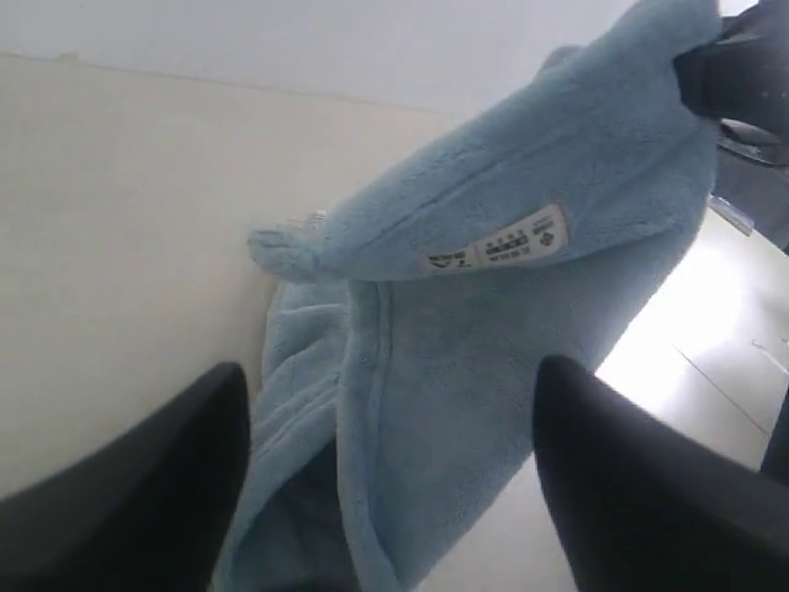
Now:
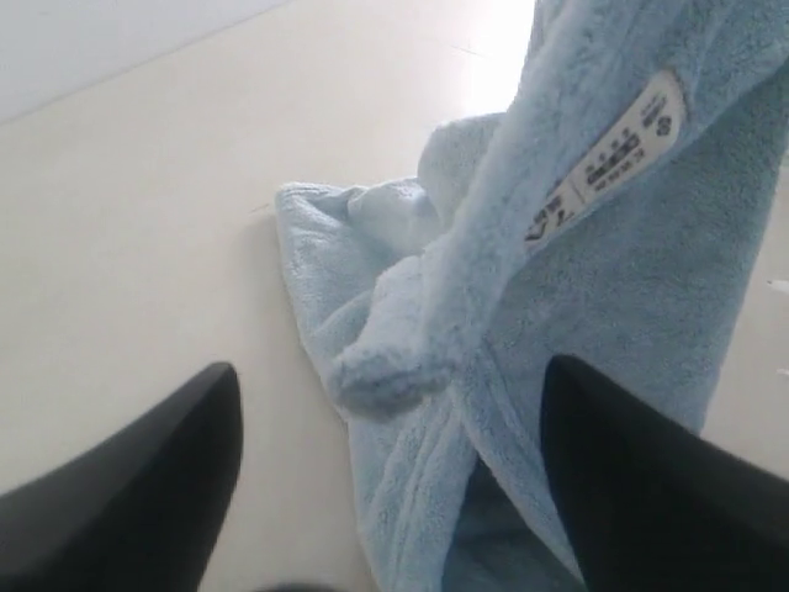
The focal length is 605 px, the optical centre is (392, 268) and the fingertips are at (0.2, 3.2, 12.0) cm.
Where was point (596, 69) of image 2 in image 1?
[475, 155]
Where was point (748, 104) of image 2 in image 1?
[613, 254]
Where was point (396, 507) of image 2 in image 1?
[267, 436]
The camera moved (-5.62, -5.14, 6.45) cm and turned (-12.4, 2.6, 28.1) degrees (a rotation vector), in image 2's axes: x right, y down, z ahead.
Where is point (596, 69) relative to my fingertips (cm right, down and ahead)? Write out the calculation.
Match in image 1: (475, 155)
Lens distortion: small
With the camera's turn undone = (475, 155) rotated by (12.4, -2.6, -28.1) degrees = (353, -4)
Parallax in x = 353 - 596 = -243 px
Pixels from centre = 353 - 392 = -39 px
Depth = (focal length * move right - pixels from centre * move ahead) / parallax = (605 * (-5.62) - (-39) * 6.45) / (-243) = (-3400.1 - (-251.55)) / (-243) = -3148.55 / (-243) = 13.0 cm
Right of the camera = (x - centre x) * depth / focal length = (596 - 392) * 13.0 / 605 = 4.4 cm
Down from the camera = (y - centre y) * depth / focal length = (69 - 268) * 13.0 / 605 = -4.3 cm
From the fingertips = (right, down, depth) - fingertips = (4.4, -4.3, 13.0) - (0.2, 3.2, 12.0) = (4.2, -7.5, 1.0) cm
Between the fingers? no
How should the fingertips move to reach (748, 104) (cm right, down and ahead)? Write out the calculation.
Match in image 1: (613, 254)
Lens distortion: small
With the camera's turn undone = (613, 254) rotated by (12.4, -2.6, -28.1) degrees = (527, 26)
Parallax in x = 527 - 748 = -221 px
Pixels from centre = 527 - 392 = 135 px
Depth = (focal length * move right - pixels from centre * move ahead) / parallax = (605 * (-5.62) - 135 * 6.45) / (-221) = (-3400.1 - 870.75) / (-221) = -4270.85 / (-221) = 19.3 cm
Right of the camera: about 11.2 cm
Down from the camera: about -5.2 cm
From the fingertips = (right, down, depth) - fingertips = (11.2, -5.2, 19.3) - (0.2, 3.2, 12.0) = (11.0, -8.4, 7.3) cm
Between the fingers? no
